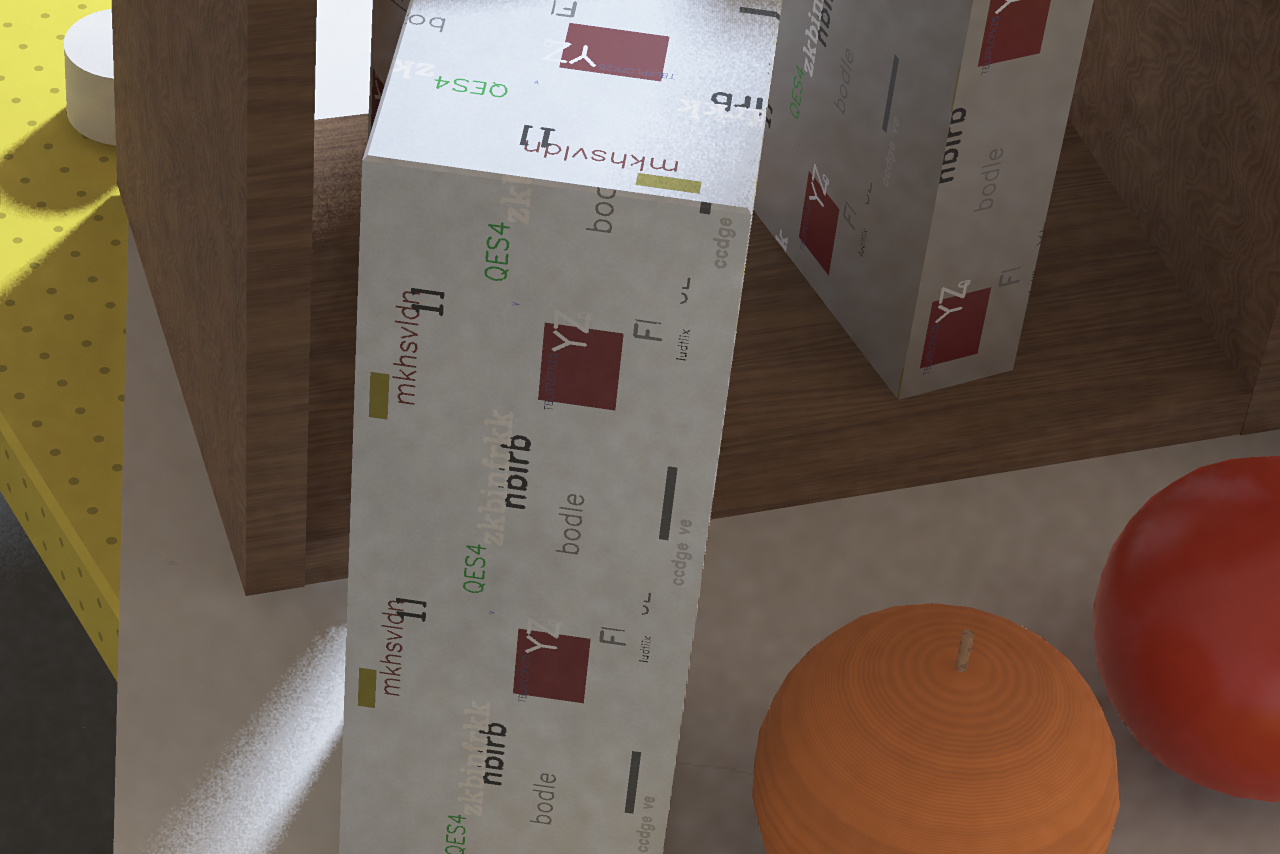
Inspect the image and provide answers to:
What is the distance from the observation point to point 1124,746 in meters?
0.749

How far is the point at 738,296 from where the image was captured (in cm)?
57.8

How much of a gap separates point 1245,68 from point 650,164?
0.280m

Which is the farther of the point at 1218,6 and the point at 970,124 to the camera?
the point at 1218,6

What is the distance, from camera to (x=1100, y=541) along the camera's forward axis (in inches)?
31.50

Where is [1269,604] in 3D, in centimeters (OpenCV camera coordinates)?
(13.7, 3.9, 69.2)

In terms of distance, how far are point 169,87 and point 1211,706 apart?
284 mm

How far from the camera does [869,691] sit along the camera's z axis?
0.660 meters

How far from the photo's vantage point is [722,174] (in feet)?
1.875

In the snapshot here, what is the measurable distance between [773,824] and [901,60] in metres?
0.200

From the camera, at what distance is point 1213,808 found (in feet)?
2.417

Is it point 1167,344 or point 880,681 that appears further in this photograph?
point 1167,344

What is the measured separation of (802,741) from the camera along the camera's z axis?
664mm

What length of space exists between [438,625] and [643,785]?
0.196ft

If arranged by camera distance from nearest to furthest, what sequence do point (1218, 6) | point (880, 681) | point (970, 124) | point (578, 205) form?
point (578, 205) < point (880, 681) < point (970, 124) < point (1218, 6)

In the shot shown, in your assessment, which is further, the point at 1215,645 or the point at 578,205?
the point at 1215,645

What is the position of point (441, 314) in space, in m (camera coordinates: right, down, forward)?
(-0.037, -0.021, 0.589)

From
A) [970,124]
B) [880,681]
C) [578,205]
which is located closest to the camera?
[578,205]

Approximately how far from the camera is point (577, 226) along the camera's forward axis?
0.571m

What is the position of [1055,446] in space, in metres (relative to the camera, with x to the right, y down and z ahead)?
(0.107, 0.005, 0.816)

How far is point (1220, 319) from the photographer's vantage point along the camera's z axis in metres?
0.836

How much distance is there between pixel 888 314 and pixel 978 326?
23mm

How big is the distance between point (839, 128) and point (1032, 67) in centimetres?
6.9
